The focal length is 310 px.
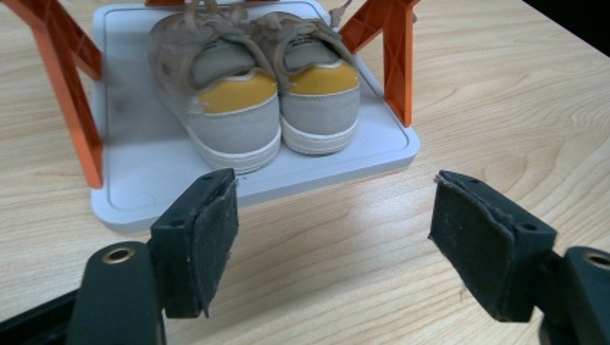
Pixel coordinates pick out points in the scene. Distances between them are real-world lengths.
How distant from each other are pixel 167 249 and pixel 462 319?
0.619 ft

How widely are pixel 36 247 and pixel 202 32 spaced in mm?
167

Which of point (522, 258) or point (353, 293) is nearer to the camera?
point (522, 258)

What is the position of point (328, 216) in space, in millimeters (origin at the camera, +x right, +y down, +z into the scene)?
(16, 30, 219)

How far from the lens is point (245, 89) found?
17.8cm

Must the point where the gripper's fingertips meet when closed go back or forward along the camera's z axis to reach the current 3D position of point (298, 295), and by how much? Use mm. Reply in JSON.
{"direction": "forward", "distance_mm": 71}

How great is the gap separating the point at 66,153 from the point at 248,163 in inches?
5.21

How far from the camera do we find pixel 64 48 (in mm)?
184

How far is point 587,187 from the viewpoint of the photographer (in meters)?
0.270

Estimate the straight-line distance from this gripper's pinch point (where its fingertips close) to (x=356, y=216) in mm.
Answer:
114

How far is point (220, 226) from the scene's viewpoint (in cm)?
8.6

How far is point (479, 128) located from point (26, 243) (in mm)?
359

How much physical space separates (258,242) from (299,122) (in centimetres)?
8.3

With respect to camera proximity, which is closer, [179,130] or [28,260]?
[28,260]

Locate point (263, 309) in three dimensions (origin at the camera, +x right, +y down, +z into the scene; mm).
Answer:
(-24, 78, 178)

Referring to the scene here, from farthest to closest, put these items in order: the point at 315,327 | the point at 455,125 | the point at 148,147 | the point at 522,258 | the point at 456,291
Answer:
the point at 455,125 → the point at 148,147 → the point at 456,291 → the point at 315,327 → the point at 522,258

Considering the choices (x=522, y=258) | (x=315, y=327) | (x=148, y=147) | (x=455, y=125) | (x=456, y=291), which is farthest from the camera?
(x=455, y=125)

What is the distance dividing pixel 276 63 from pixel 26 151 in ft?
0.609

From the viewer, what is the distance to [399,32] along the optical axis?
0.248 meters

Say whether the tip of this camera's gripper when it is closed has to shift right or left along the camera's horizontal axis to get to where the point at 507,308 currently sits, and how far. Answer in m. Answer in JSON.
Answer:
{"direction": "right", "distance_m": 0.038}

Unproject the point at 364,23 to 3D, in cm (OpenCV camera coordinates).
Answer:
(5.6, -14.0, 29.2)

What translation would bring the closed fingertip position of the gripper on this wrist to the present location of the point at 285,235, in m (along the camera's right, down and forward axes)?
(-0.023, 0.034, 0.093)

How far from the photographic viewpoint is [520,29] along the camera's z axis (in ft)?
1.435

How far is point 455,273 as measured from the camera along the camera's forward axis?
20.6cm

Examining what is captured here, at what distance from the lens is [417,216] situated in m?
0.229

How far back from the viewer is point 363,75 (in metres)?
0.304
